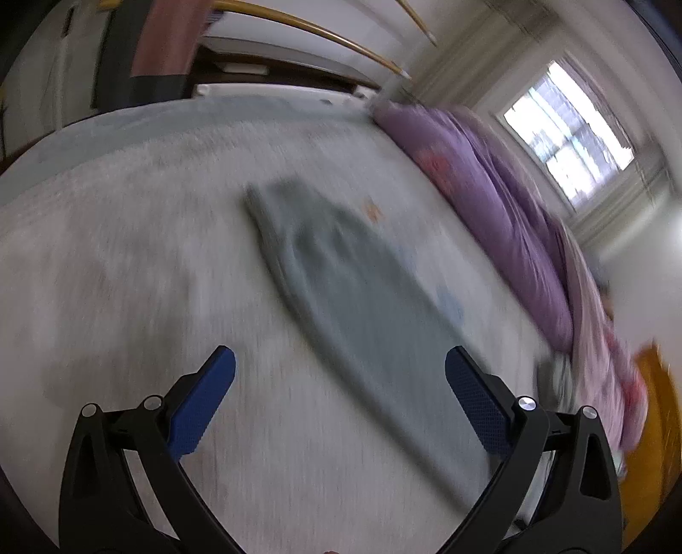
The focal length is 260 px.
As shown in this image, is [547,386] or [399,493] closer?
[399,493]

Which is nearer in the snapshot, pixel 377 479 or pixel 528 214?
pixel 377 479

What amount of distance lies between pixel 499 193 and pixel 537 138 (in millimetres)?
2672

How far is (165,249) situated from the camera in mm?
149

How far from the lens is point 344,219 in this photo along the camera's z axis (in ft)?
0.919

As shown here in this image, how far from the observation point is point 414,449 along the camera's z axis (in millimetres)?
182

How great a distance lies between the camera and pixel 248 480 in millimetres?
110

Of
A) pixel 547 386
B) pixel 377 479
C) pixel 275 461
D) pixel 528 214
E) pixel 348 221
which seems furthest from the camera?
pixel 528 214

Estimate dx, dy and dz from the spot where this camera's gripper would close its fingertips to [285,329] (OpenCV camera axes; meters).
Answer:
(-0.039, 0.005, 0.050)

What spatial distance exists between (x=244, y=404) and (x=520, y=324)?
1.795 ft

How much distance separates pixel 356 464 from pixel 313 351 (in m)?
0.092

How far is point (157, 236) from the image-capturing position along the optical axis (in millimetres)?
149

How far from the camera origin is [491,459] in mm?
220

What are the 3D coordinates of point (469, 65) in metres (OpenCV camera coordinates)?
(1.350, -2.184, 1.838)

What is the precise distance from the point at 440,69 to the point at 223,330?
10.180 feet

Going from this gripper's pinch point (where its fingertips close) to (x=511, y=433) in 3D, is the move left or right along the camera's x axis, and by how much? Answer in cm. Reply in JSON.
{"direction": "right", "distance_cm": 5.6}

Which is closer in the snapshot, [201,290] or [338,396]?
[201,290]

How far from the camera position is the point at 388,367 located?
0.696ft

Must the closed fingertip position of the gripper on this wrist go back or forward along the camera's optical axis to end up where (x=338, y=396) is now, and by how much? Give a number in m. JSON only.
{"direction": "forward", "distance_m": 0.045}

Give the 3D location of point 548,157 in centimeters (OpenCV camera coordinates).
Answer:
(239.2, -134.2, 206.3)

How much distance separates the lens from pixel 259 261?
19.6cm

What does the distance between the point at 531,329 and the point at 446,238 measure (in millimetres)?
340

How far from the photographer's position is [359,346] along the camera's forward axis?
206 millimetres

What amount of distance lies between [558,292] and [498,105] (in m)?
2.667

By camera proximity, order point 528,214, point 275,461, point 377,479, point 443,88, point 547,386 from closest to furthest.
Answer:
1. point 275,461
2. point 377,479
3. point 547,386
4. point 528,214
5. point 443,88

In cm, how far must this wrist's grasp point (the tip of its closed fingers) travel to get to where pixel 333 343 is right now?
6.6

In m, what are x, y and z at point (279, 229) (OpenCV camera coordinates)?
(-0.051, -0.037, 0.212)
